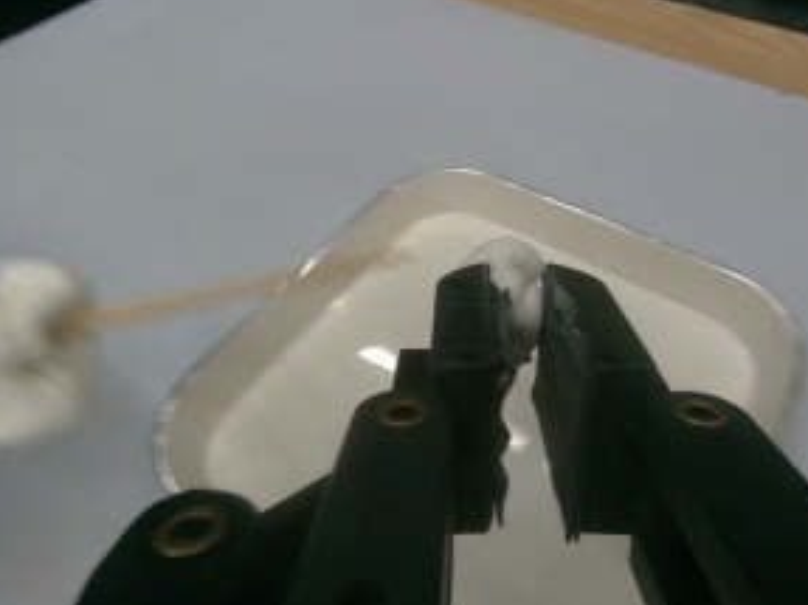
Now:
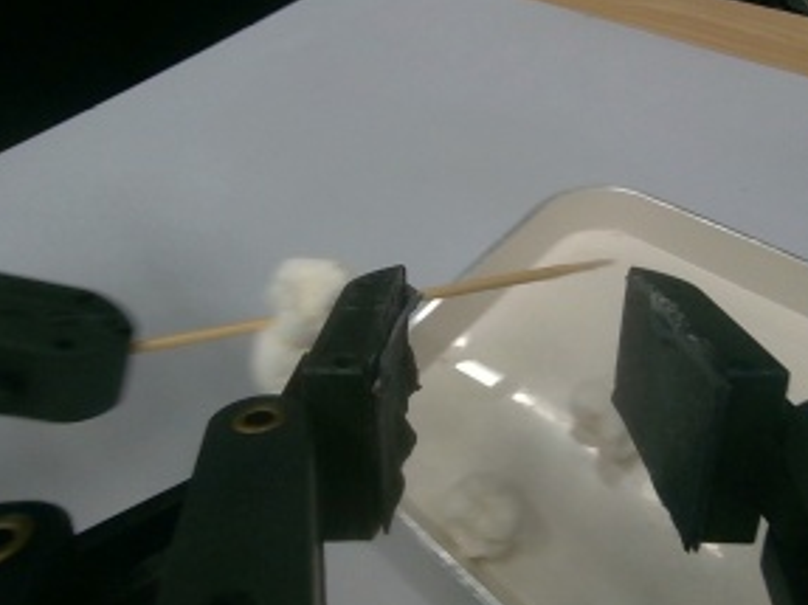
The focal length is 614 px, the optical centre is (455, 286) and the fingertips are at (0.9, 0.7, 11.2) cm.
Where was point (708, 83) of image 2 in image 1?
[561, 61]
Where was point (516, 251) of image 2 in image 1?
[362, 237]
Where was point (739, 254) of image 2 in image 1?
[583, 231]
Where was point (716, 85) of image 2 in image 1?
[569, 64]
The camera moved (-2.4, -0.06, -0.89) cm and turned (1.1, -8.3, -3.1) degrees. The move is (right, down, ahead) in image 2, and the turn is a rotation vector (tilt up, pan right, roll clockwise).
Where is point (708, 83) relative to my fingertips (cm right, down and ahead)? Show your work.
Match in image 1: (561, 61)
Lens distortion: small
Corrected for the turn = (561, 61) rotated by (-1.1, 8.3, 3.1) degrees = (667, 75)
Disparity in x = 667 - 708 = -41 px
Pixels from centre = 667 - 455 = 212 px
Depth = (focal length · move right - pixels from centre · move ahead) / disparity = (614 · (-2.4) - 212 · (-0.89)) / (-41) = (-1473.6 - (-188.68)) / (-41) = -1284.92 / (-41) = 31.3 cm
Right of the camera = (x - centre x) · depth / focal length = (708 - 455) · 31.3 / 614 = 12.9 cm
Down from the camera = (y - centre y) · depth / focal length = (83 - 286) · 31.3 / 614 = -10.3 cm
From the fingertips = (right, down, depth) - fingertips = (12.9, -10.3, 31.3) - (0.9, 0.7, 11.2) = (12.0, -11.0, 20.1) cm
Between the fingers? no
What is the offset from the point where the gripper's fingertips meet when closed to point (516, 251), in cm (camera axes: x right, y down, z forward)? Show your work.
Match in image 1: (362, 237)
Lens distortion: small
Corrected for the turn = (362, 237) rotated by (-1.1, 8.3, 3.1) degrees = (454, 247)
Disparity in x = 454 - 516 = -62 px
Pixels from centre = 454 - 455 = -1 px
Depth = (focal length · move right - pixels from centre · move ahead) / disparity = (614 · (-2.4) - (-1) · (-0.89)) / (-62) = (-1473.6 - 0.89) / (-62) = -1474.49 / (-62) = 23.8 cm
Right of the camera = (x - centre x) · depth / focal length = (516 - 455) · 23.8 / 614 = 2.4 cm
Down from the camera = (y - centre y) · depth / focal length = (251 - 286) · 23.8 / 614 = -1.4 cm
From the fingertips = (right, down, depth) - fingertips = (2.4, -1.4, 23.8) - (0.9, 0.7, 11.2) = (1.5, -2.1, 12.6) cm
Between the fingers? no
